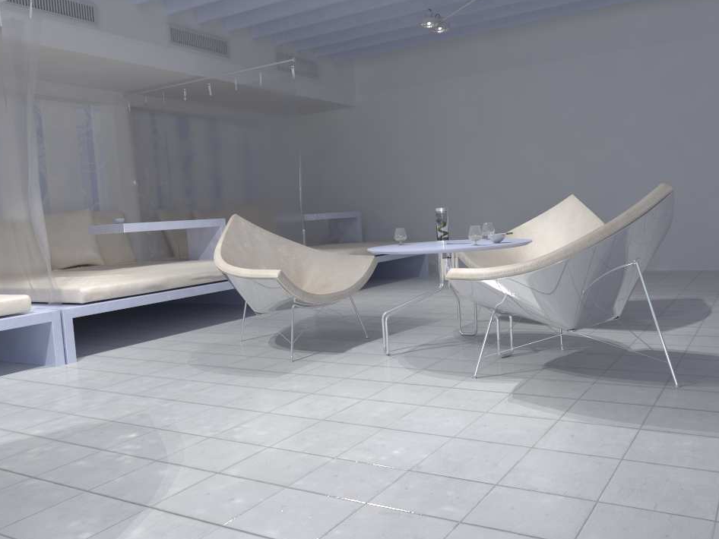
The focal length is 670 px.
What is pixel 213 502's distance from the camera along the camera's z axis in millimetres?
1721

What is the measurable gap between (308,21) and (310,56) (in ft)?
3.89

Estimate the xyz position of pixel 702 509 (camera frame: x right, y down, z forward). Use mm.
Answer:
(773, 542, 1508)

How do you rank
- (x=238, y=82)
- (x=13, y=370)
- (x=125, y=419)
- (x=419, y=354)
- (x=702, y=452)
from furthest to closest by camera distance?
1. (x=238, y=82)
2. (x=13, y=370)
3. (x=419, y=354)
4. (x=125, y=419)
5. (x=702, y=452)

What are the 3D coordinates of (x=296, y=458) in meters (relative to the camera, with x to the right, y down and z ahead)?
(-0.19, 0.56, 2.00)

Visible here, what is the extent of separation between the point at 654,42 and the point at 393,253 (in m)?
4.58

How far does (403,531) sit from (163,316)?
13.7 ft

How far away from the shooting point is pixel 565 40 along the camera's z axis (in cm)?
671

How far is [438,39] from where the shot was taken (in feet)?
22.8

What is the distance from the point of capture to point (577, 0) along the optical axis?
585 centimetres

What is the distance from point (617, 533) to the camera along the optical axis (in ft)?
4.68

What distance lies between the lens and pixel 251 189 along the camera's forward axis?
5.72m

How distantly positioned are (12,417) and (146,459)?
0.92 m

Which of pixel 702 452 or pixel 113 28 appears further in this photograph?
pixel 113 28

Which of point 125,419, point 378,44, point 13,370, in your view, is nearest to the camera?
point 125,419

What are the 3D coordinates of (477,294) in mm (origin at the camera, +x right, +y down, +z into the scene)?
(476, 103, 2709)

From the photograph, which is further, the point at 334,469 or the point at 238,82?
the point at 238,82

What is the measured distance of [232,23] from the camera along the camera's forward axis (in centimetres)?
612

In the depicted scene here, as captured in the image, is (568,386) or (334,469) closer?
(334,469)

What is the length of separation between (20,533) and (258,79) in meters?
5.54

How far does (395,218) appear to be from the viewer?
313 inches

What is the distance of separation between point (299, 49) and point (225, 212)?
218 cm

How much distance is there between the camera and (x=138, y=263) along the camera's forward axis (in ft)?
19.8
